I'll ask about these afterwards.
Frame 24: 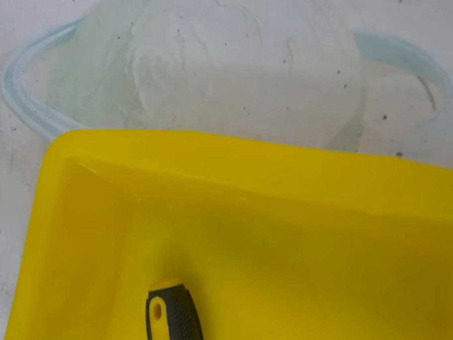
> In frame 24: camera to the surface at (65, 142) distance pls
124 millimeters
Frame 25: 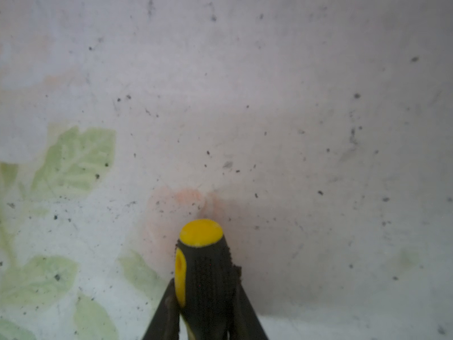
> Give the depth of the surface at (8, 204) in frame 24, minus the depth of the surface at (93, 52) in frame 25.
124 millimeters
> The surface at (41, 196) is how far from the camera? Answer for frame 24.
121 millimeters
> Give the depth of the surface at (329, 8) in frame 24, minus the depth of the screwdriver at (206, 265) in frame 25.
135 millimeters
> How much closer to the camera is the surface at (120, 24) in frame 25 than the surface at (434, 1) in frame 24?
115 millimeters
